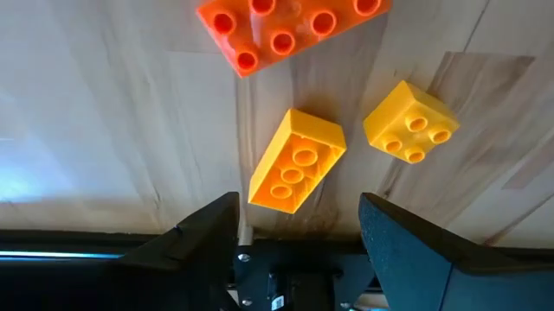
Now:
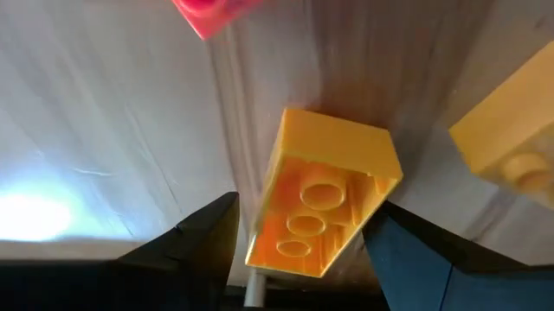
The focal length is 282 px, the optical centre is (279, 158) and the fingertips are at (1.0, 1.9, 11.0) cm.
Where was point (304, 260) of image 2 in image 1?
[285, 200]
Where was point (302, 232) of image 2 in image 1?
[289, 180]
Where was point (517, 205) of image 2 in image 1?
[406, 166]
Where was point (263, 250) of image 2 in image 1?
[261, 193]
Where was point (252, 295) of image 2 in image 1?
[244, 238]
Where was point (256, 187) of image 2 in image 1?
[252, 155]
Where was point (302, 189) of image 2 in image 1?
[295, 153]
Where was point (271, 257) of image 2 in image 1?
[265, 198]
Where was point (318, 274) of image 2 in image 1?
[292, 210]
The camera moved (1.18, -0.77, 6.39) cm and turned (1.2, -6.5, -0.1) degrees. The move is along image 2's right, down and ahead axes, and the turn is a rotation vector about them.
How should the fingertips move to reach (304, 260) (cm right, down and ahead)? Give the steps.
In image 1: (285, 200)
Lens distortion: small
Corrected for the turn = (285, 200) rotated by (-1.2, 6.5, 0.1) degrees = (317, 207)
Parallax in y = 207 - 260 = -53 px
Pixels from centre = 207 - 158 = 49 px
Depth = (focal length * move down - pixels from centre * move ahead) / parallax = (282 * (-0.77) - 49 * 6.39) / (-53) = (-217.14 - 313.11) / (-53) = -530.25 / (-53) = 10.0 cm
Right of the camera = (x - centre x) * depth / focal length = (304 - 279) * 10.0 / 282 = 0.9 cm
Down from the camera = (y - centre y) * depth / focal length = (260 - 158) * 10.0 / 282 = 3.6 cm
Offset = (right, down, depth) - fingertips = (0.9, 3.6, 10.0) - (1.0, 1.9, 11.0) = (-0.1, 1.7, -1.0) cm
Between the fingers? maybe
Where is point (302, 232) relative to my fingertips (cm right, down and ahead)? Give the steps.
In image 1: (289, 180)
Lens distortion: small
Corrected for the turn = (289, 180) rotated by (-1.2, 6.5, 0.1) degrees = (321, 186)
Parallax in y = 186 - 232 = -46 px
Pixels from centre = 186 - 158 = 28 px
Depth = (focal length * move down - pixels from centre * move ahead) / parallax = (282 * (-0.77) - 28 * 6.39) / (-46) = (-217.14 - 178.92) / (-46) = -396.06 / (-46) = 8.6 cm
Right of the camera = (x - centre x) * depth / focal length = (302 - 279) * 8.6 / 282 = 0.7 cm
Down from the camera = (y - centre y) * depth / focal length = (232 - 158) * 8.6 / 282 = 2.3 cm
Offset = (right, down, depth) - fingertips = (0.7, 2.3, 8.6) - (1.0, 1.9, 11.0) = (-0.3, 0.4, -2.4) cm
Between the fingers? yes
